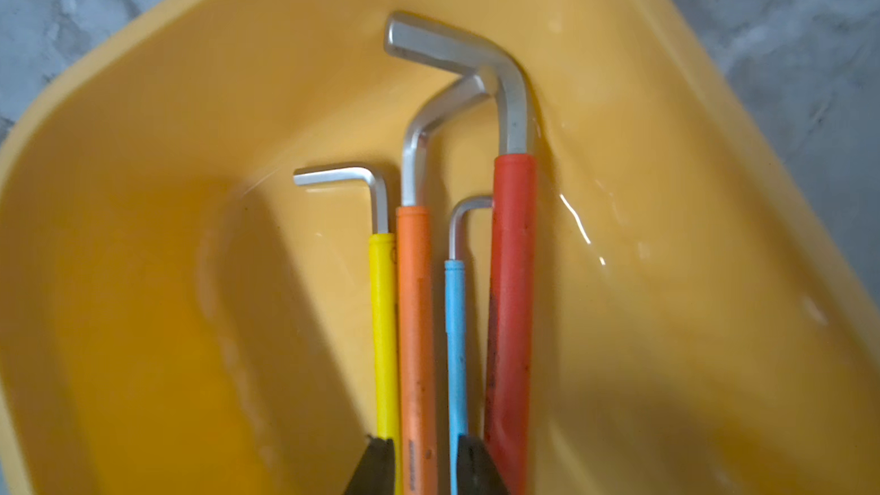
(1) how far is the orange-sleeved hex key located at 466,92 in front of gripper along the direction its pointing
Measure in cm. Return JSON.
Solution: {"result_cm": 6.7}
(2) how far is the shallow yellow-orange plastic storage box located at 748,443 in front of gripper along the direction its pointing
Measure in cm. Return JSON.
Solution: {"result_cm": 1.3}
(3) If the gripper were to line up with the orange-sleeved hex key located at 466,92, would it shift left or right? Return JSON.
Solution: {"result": "right"}
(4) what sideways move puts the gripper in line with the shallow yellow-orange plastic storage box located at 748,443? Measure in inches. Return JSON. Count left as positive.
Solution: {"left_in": -3.7}
